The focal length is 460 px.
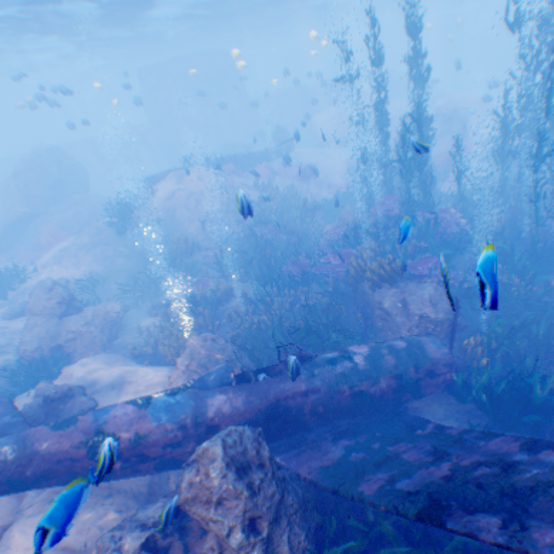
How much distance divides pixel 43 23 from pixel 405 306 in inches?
1251

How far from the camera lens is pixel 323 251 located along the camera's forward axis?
17651mm

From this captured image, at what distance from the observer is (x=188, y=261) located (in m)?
20.7

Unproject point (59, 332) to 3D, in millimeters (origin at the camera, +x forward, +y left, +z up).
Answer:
(14732, 6783, -1852)

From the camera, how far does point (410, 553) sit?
559 centimetres

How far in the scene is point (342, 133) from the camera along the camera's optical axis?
38707 mm

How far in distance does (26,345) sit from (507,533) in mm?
14159

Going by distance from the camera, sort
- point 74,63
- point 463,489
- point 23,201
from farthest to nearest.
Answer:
point 74,63 → point 23,201 → point 463,489

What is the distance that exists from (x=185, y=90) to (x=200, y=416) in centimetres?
4562

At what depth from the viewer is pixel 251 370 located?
8.37 metres

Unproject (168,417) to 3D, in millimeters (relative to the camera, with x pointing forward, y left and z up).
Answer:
(7690, 1826, -2445)

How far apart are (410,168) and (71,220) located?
68.3 ft

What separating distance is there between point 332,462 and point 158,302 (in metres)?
12.2

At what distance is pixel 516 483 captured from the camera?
4.73 m

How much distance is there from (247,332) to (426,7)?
6415 centimetres

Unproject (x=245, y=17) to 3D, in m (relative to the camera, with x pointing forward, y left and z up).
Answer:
(43.93, 2.53, 22.61)

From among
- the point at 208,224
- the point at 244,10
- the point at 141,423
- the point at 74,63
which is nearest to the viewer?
the point at 141,423

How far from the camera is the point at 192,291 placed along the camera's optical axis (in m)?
15.1

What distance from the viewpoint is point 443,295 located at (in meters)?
11.6

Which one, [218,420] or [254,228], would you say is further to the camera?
[254,228]

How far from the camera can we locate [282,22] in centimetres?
5061

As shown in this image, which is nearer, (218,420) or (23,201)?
(218,420)
